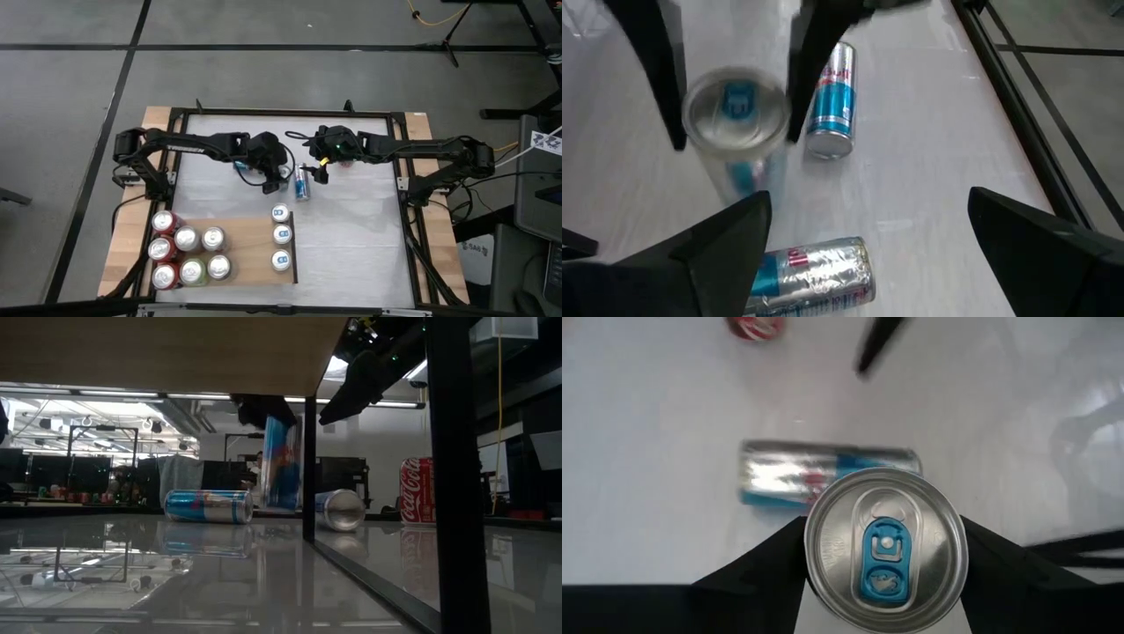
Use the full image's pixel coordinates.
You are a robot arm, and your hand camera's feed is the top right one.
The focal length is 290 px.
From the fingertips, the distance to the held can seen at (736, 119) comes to 0.076 metres.
